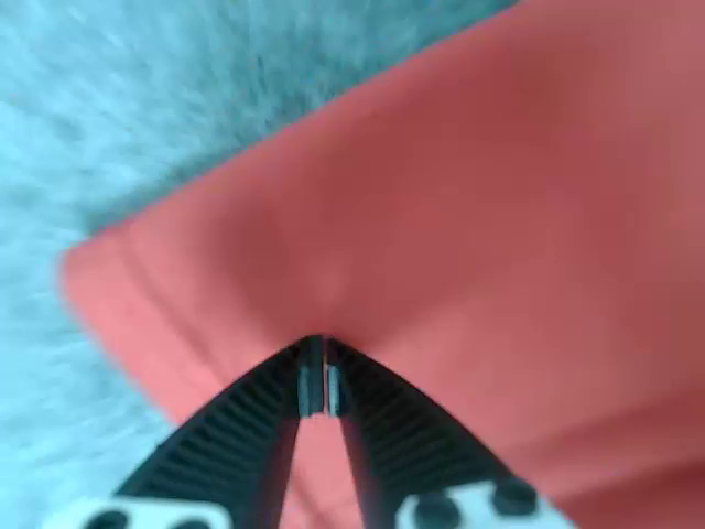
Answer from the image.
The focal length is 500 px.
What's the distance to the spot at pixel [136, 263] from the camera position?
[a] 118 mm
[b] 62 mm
a
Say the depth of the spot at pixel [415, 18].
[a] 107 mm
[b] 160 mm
a
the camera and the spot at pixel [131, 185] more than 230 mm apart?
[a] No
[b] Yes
a
